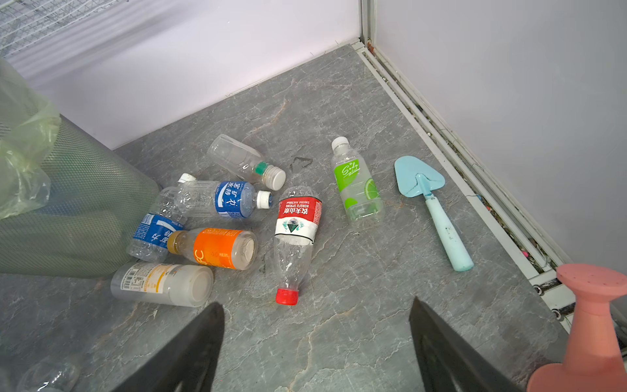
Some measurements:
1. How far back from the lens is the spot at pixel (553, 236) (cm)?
33.9 centimeters
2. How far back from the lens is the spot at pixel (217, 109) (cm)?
59.5 centimeters
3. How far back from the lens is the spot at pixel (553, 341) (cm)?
26.2 centimeters
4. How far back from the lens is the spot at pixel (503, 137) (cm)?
36.1 centimeters
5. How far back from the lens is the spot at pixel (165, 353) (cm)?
6.9 centimeters
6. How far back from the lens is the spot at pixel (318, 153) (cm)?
45.9 centimeters
